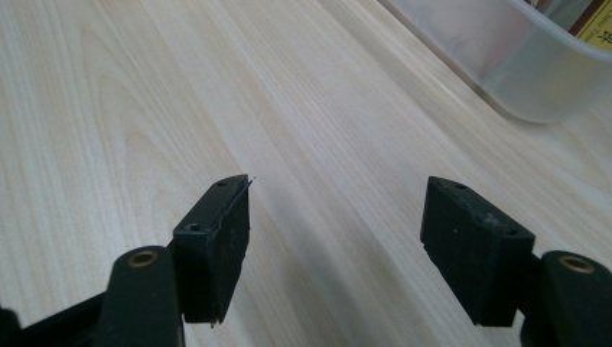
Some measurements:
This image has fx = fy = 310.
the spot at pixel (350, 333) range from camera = 12 centimetres
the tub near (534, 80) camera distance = 13 centimetres
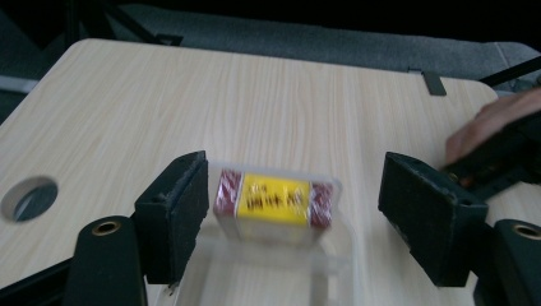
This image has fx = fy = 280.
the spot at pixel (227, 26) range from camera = 156 centimetres
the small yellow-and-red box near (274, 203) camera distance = 13 centimetres
